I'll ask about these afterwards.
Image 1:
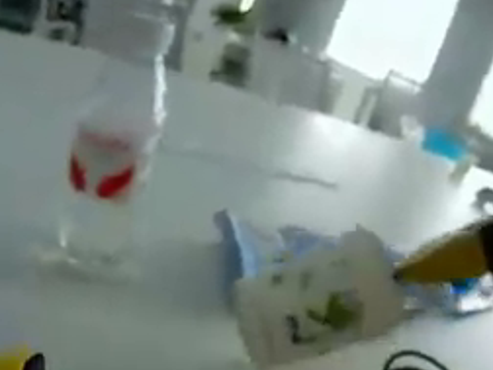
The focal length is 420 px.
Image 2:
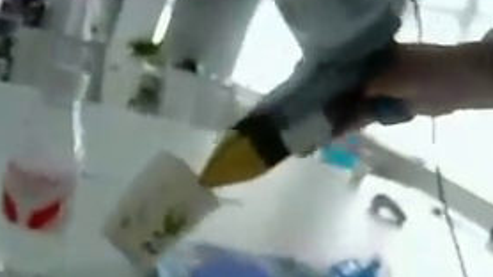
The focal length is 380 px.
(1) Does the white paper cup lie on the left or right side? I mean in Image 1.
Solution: right
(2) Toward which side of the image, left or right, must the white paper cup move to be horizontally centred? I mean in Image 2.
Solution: right
